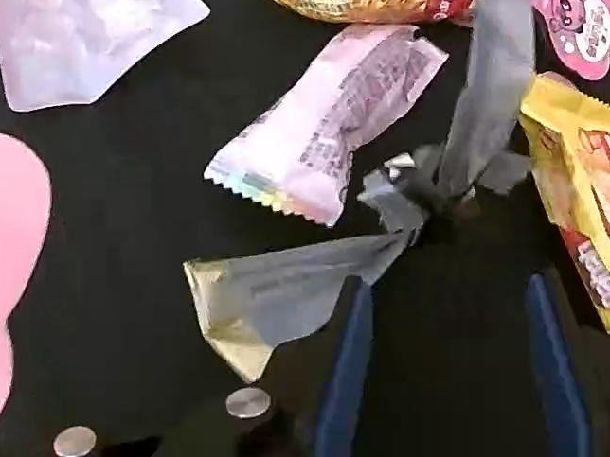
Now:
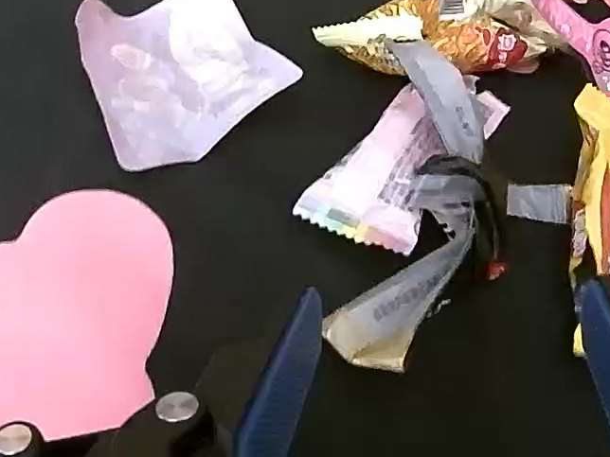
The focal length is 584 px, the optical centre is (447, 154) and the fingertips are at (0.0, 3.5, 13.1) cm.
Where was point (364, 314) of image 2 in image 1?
[240, 288]
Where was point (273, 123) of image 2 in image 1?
[184, 71]
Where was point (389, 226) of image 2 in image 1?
[312, 194]
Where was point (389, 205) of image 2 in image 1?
[312, 170]
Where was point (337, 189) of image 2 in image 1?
[254, 150]
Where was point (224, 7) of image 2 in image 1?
out of view
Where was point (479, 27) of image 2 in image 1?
out of view
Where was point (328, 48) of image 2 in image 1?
out of view
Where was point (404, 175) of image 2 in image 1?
[330, 135]
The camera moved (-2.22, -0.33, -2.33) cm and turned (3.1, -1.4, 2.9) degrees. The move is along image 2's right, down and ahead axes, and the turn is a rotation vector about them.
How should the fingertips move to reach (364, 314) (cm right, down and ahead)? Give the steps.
Same point in image 1: (240, 288)
Lens distortion: too large to triangulate
Depth ≈ 15.1 cm
Right of the camera ≈ -2.2 cm
Down from the camera ≈ 4.3 cm
Offset = (right, down, depth) - fingertips = (-2.2, 4.3, 15.1) - (0.0, 3.5, 13.1) = (-2.2, 0.8, 2.0) cm
Would closing now pinch that exact spot? no
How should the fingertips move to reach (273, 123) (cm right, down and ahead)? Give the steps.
Same point in image 1: (184, 71)
Lens distortion: too large to triangulate
Depth ≈ 20.2 cm
Right of the camera ≈ -6.2 cm
Down from the camera ≈ -1.1 cm
Offset = (right, down, depth) - fingertips = (-6.2, -1.1, 20.2) - (0.0, 3.5, 13.1) = (-6.2, -4.6, 7.1) cm
Would closing now pinch that exact spot? no
